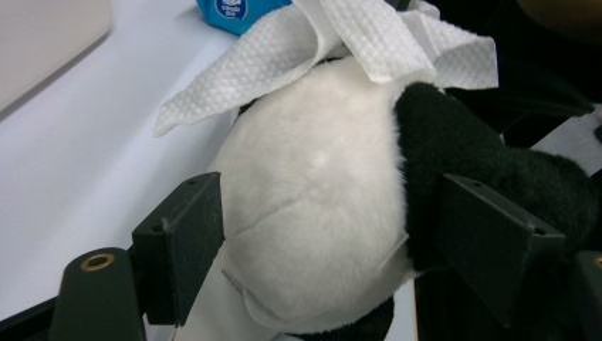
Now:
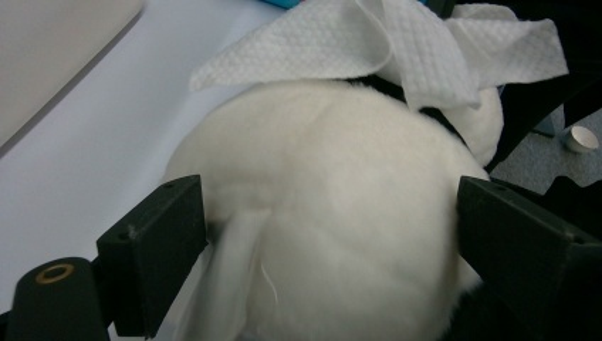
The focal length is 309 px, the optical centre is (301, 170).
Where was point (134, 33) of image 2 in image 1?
[98, 53]
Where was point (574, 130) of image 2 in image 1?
hidden
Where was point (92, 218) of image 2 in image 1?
[37, 233]
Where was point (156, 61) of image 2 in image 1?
[120, 81]
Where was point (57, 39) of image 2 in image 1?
[14, 51]
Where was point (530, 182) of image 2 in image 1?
hidden
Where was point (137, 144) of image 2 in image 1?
[93, 159]
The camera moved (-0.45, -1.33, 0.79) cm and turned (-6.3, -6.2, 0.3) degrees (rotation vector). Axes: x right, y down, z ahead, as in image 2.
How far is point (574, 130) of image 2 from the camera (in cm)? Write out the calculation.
Match in image 1: hidden, so can't triangulate
Depth by eye ≈ 113.9 cm
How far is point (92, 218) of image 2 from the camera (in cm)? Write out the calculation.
Match in image 1: (37, 233)
Lens distortion: small
With the camera's turn undone = (37, 233) rotated by (6.3, 6.2, -0.3) degrees = (94, 196)
Parallax in y = 196 - 218 = -22 px
Pixels from centre = 196 - 170 = 26 px
Depth = (focal length × move down - pixels from centre × move ahead) / parallax = (309 × (-1.33) - 26 × 0.79) / (-22) = (-410.97 - 20.54) / (-22) = -431.51 / (-22) = 19.6 cm
